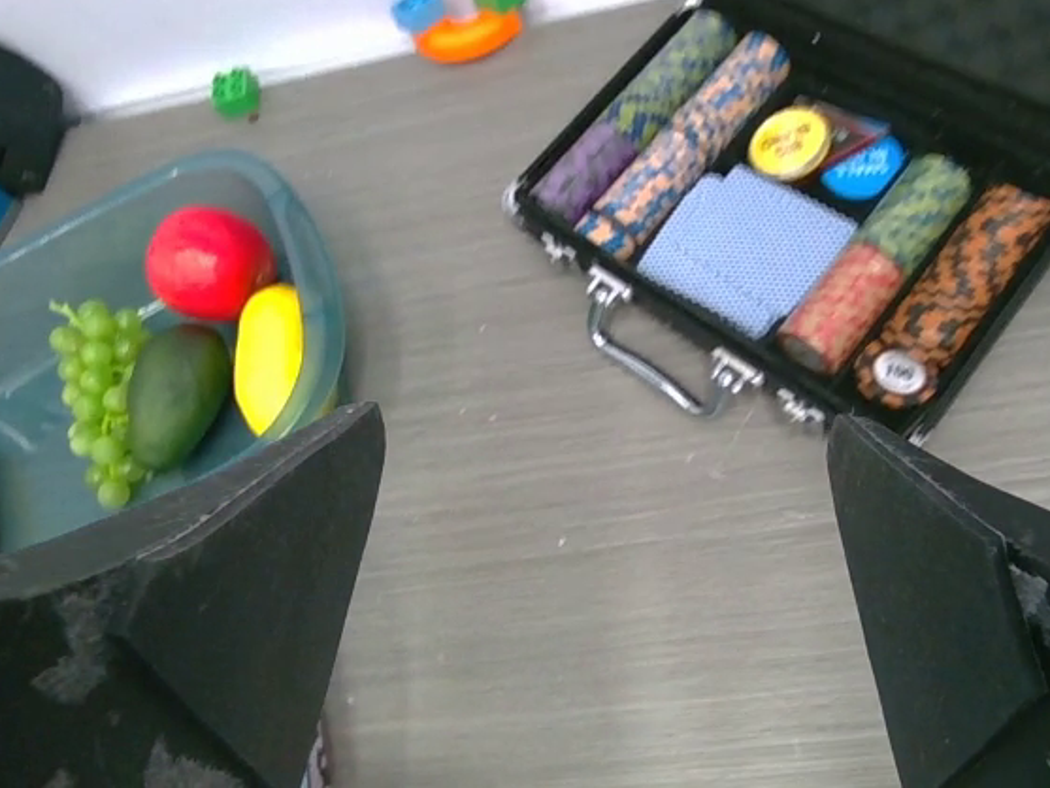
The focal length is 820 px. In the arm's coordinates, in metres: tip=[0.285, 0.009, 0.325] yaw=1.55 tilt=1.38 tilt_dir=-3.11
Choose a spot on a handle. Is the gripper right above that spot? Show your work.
Handle: pixel (734, 374)
Spot straight below the gripper: (745, 649)
Offset right in the picture ≈ 0.007 m
Offset up in the picture ≈ 0.139 m
Picture right, in the arm's axes = (cos(yaw), sin(yaw)) = (cos(1.55), sin(1.55)) = (0.021, 1.000)
Picture up, in the arm's axes = (-sin(yaw), cos(yaw)) = (-1.000, 0.021)
Move = offset right × picture right + offset up × picture up = 0.007 × (0.021, 1.000) + 0.139 × (-1.000, 0.021) = (-0.139, 0.010) m
New position = tip + move = (0.285, 0.009) + (-0.139, 0.010) = (0.146, 0.019) m
Length of the move = √((-0.139)² + 0.010²) = 0.139 m
Lined up (within 0.02 m)? 0.139 ≥ 0.02, so no
